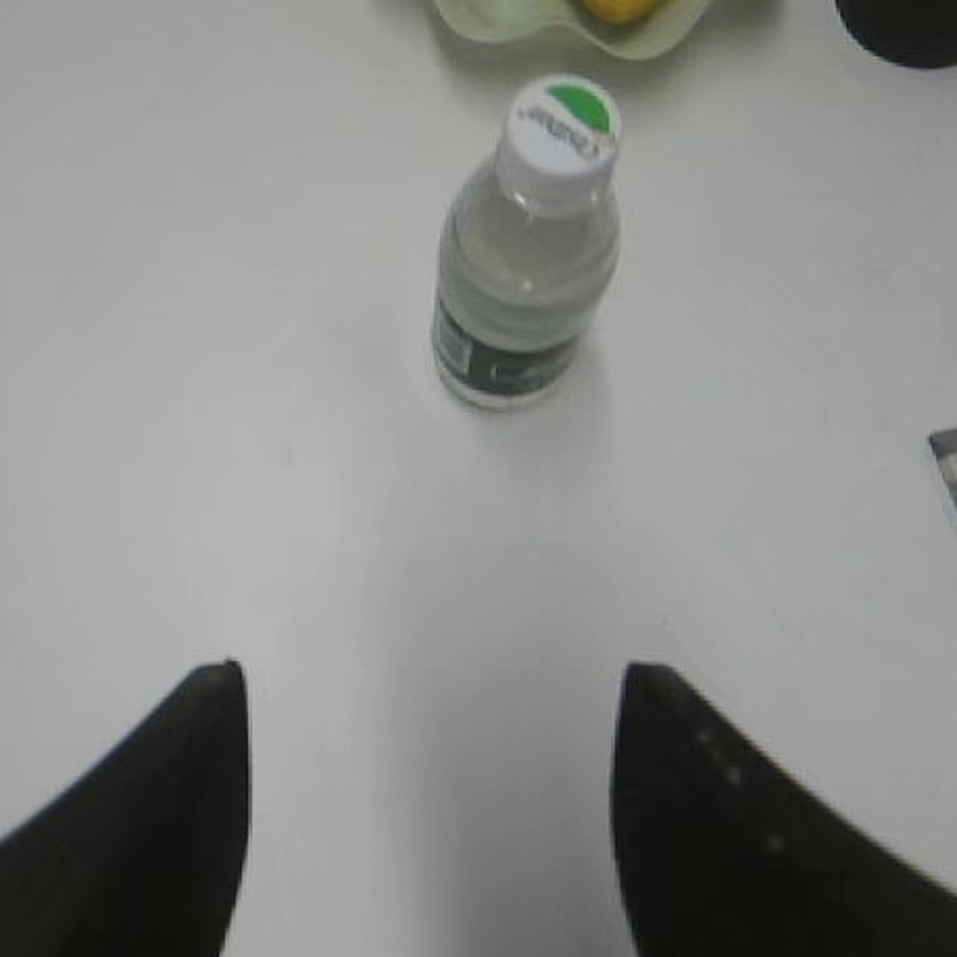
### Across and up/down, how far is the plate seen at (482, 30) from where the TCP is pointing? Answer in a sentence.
Move 1 in to the right and 4 in up.

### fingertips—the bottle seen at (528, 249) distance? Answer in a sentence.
That's about 8 in.

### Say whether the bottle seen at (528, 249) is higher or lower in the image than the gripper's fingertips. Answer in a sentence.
In the image, the bottle seen at (528, 249) appears higher than the gripper's fingertips.

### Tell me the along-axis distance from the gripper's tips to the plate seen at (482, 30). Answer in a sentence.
It's 15 in.

